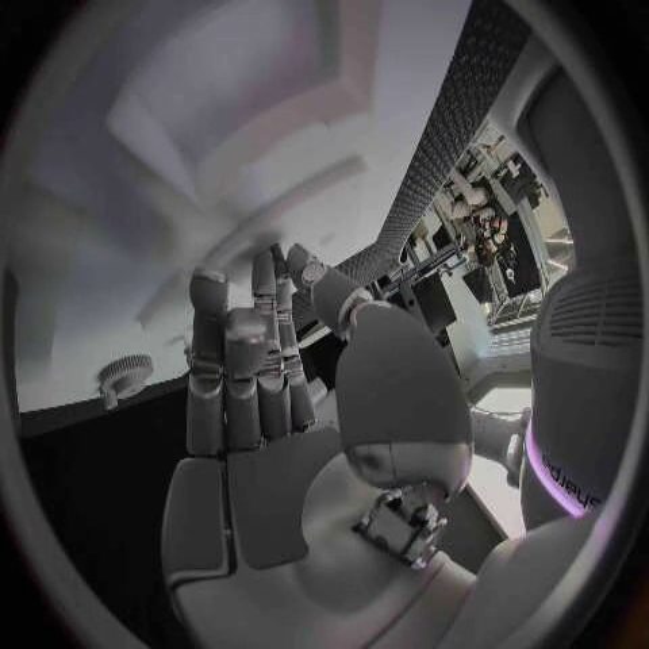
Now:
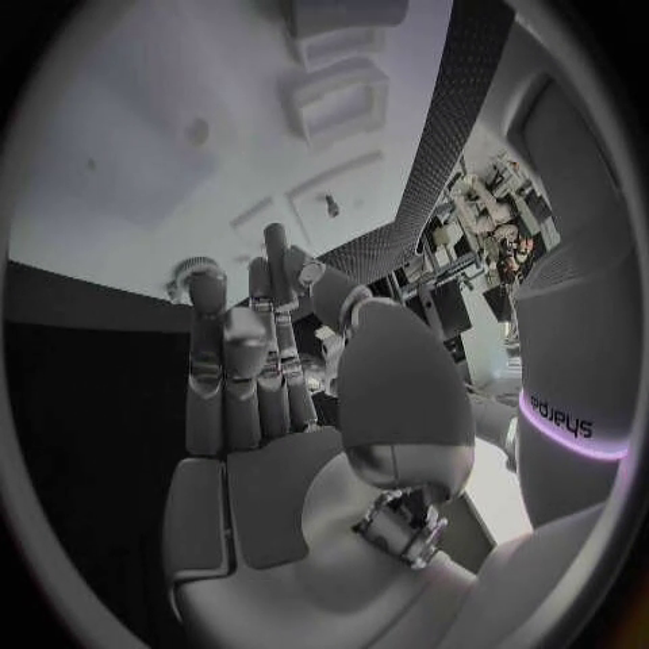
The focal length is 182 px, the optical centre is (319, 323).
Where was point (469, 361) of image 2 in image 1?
[454, 347]
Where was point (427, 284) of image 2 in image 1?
[409, 281]
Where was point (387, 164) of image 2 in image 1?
[371, 176]
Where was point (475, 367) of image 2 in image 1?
[460, 352]
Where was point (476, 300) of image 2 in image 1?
[457, 286]
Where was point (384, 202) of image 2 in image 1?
[365, 224]
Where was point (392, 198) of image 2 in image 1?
[376, 217]
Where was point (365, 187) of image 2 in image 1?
[338, 214]
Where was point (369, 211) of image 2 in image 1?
[345, 239]
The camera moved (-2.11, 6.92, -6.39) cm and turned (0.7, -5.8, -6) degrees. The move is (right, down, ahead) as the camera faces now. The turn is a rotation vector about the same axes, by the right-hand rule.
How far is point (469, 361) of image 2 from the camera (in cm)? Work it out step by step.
Same point in image 1: (454, 347)
Lens distortion: too large to triangulate
Estimated depth ≈ 266.1 cm
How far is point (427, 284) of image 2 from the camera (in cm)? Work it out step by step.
Same point in image 1: (409, 281)
Lens distortion: too large to triangulate
Estimated depth ≈ 107.3 cm
